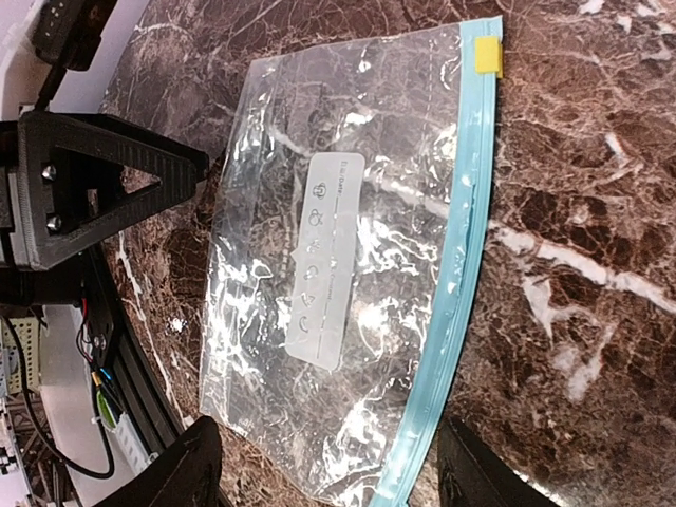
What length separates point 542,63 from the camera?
3.84 inches

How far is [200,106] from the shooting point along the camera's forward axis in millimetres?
211

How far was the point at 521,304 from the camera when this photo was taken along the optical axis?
10.3cm

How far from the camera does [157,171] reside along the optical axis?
137 millimetres

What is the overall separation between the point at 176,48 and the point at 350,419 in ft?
0.95

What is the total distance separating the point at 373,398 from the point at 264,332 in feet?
0.20

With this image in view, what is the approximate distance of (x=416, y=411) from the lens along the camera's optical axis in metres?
0.12

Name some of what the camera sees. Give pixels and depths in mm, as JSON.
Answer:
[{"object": "yellow slider", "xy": [486, 54], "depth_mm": 107}, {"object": "teal zipper strip", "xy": [456, 285], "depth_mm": 115}]

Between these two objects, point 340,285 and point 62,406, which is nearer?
point 340,285

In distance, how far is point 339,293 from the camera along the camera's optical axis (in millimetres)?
143

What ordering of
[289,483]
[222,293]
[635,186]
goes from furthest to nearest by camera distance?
[222,293] → [289,483] → [635,186]

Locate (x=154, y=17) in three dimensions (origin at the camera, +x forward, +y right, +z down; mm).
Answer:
(287, -178, -243)

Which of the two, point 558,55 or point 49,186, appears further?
point 49,186

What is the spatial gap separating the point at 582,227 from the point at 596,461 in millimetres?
76

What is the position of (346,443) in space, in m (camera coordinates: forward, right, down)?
(0.137, 0.008, 0.079)

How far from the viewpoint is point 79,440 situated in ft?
1.24

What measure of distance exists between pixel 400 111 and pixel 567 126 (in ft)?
0.20

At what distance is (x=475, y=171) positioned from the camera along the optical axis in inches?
4.42
